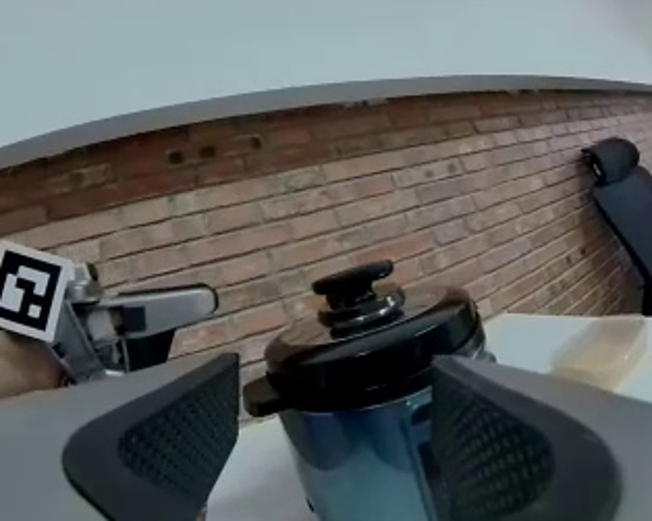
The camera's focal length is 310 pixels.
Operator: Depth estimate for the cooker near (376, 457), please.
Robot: Roughly 24.1 centimetres
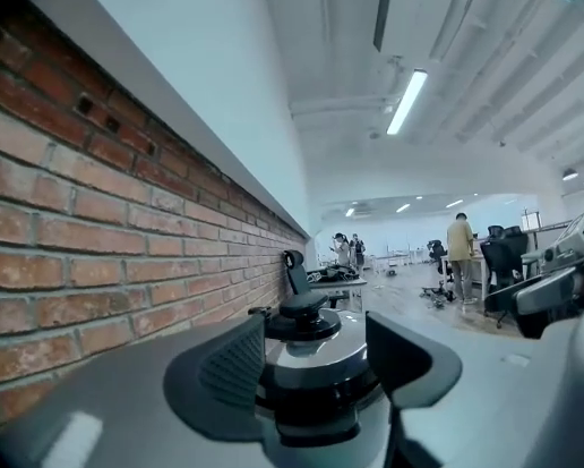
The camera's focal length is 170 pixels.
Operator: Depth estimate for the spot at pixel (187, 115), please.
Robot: Roughly 32.3 centimetres
